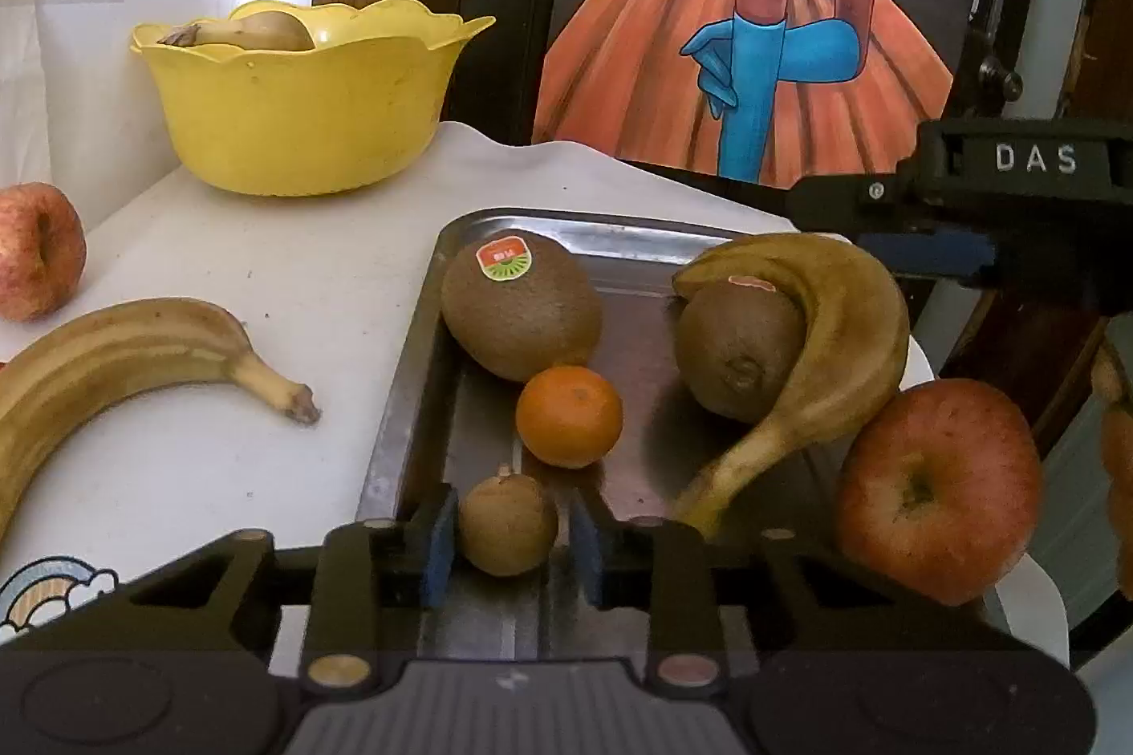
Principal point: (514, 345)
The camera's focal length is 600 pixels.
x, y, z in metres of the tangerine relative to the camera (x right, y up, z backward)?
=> 0.017, -0.018, -0.179
